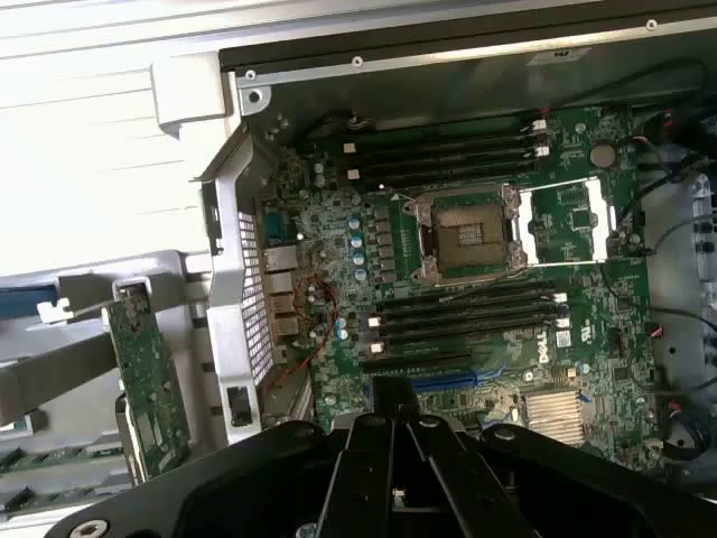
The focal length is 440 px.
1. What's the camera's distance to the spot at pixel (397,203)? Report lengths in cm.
It's roughly 35.4 centimeters from the lens.
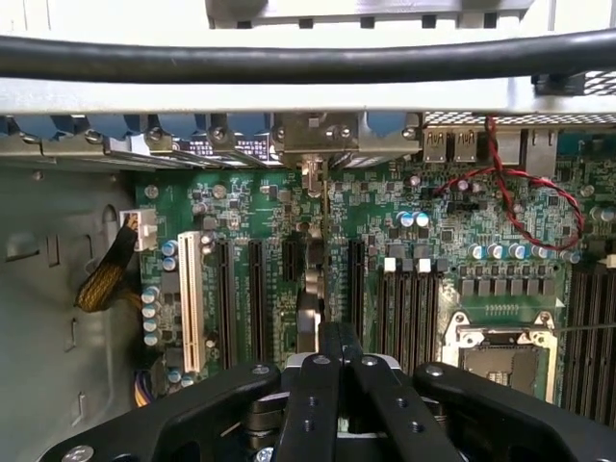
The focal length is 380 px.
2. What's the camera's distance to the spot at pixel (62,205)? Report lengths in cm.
It's roughly 17.4 centimeters from the lens.
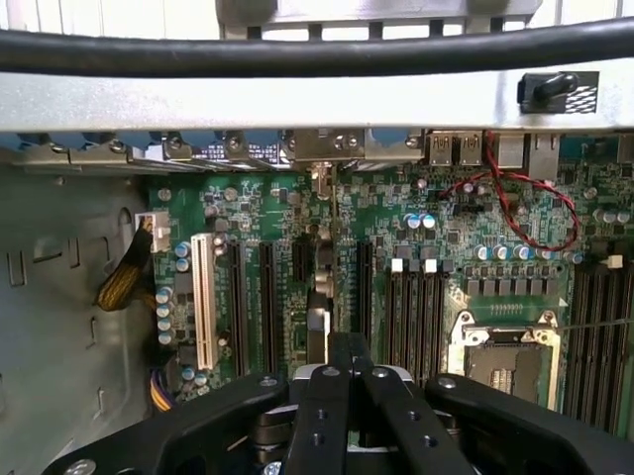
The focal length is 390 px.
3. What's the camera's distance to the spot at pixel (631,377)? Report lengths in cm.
It's roughly 26.3 centimeters from the lens.
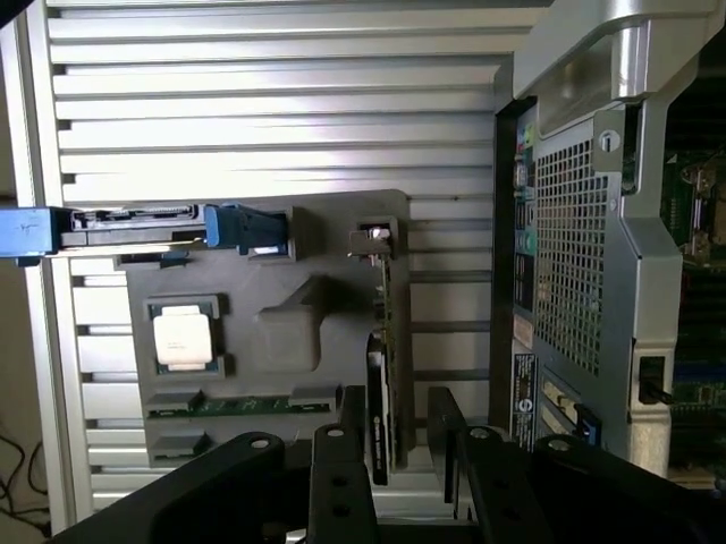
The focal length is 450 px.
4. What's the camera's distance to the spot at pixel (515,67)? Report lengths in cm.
It's roughly 27.0 centimeters from the lens.
